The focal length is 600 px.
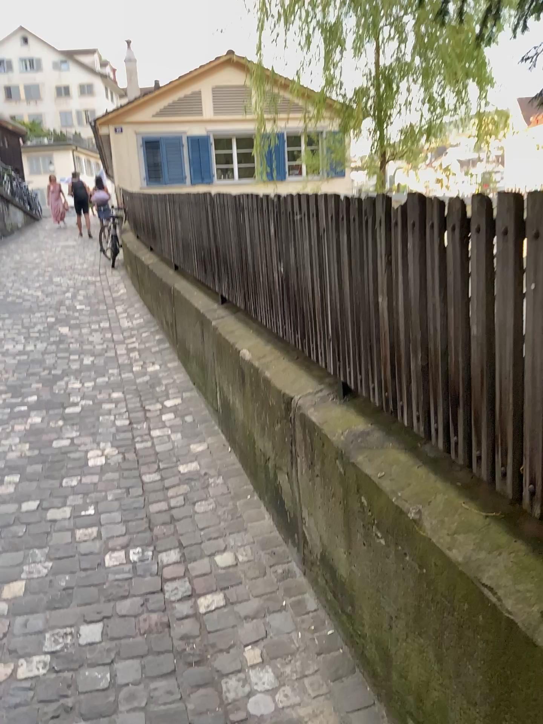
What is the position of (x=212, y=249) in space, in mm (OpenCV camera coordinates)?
(-355, -652, 3547)

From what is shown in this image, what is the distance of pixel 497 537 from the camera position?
1.21m

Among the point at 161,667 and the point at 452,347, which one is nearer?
the point at 452,347

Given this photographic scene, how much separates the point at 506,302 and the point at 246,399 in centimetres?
178

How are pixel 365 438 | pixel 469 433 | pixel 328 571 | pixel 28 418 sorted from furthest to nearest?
pixel 28 418
pixel 328 571
pixel 365 438
pixel 469 433

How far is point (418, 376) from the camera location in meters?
1.46

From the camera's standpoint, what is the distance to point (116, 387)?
171 inches

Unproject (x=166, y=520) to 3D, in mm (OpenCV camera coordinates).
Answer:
(-470, 713, 2682)

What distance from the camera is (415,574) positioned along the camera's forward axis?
137 cm

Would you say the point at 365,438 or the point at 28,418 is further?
the point at 28,418

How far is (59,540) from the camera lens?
8.31 ft

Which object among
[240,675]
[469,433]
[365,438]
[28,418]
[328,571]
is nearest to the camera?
[469,433]

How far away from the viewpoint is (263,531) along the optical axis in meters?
2.54

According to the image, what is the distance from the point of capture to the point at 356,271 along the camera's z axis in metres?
1.71

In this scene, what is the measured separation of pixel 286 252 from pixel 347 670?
144cm

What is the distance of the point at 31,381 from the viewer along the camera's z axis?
4.52 m

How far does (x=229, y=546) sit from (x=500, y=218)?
184 centimetres

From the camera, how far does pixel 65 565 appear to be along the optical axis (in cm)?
237

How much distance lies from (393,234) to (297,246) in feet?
2.38

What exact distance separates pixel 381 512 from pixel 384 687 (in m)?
0.52

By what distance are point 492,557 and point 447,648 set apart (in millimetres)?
254

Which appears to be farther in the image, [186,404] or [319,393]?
[186,404]

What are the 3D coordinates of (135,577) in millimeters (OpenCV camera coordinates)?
(-524, 831, 2312)
